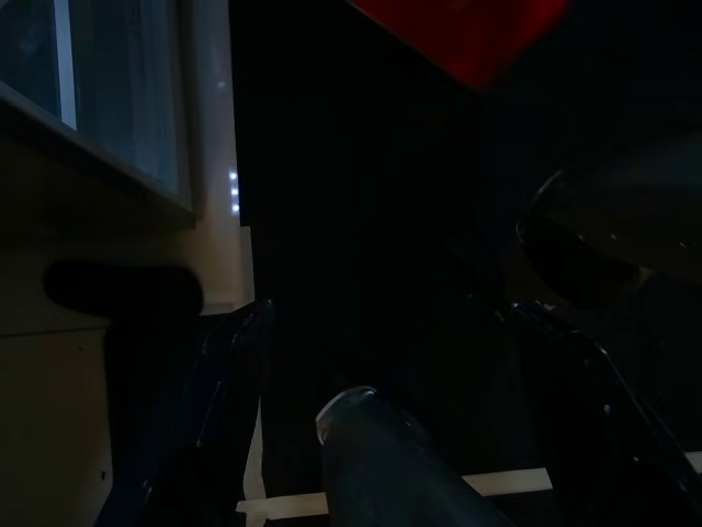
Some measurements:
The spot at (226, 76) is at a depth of 58 centimeters.
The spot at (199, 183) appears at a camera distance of 57 centimeters.
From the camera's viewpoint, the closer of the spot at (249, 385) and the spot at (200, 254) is the spot at (249, 385).
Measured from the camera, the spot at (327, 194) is 59 centimeters away.
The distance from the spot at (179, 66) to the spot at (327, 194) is 25 centimeters.
